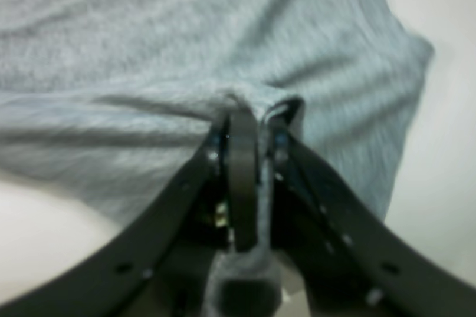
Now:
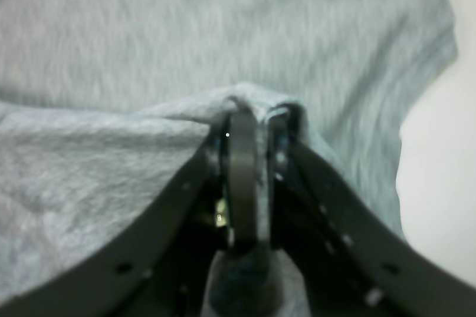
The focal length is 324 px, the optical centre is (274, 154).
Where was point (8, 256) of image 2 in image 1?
[77, 70]
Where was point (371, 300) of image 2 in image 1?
on the gripper
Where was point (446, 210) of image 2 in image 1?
[432, 2]
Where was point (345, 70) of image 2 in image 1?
out of view
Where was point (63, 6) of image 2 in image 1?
out of view
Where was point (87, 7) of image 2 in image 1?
out of view
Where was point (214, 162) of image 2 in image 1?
on the gripper
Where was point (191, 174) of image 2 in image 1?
on the gripper
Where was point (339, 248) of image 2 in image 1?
on the gripper
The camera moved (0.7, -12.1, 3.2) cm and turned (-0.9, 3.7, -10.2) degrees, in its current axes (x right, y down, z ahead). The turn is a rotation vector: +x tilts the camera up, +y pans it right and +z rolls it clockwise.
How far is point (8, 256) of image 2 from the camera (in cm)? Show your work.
Same point in image 1: (77, 70)
Lens distortion: small
Without the rotation = (77, 70) rotated by (0.9, -3.7, 10.2) degrees = (66, 24)
Shift in y = 24 − 256 = -232 px
Pixels from centre = 24 − 154 = -130 px
Depth = (focal length × move down − pixels from centre × move ahead) ÷ shift = (324 × (-12.1) − (-130) × 3.2) ÷ (-232) = (-3920.4 − (-416)) ÷ (-232) = -3504.4 ÷ (-232) = 15.1 cm
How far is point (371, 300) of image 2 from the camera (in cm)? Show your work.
Same point in image 1: it moves with the camera, so can't triangulate
Depth by eye ≈ 5.6 cm
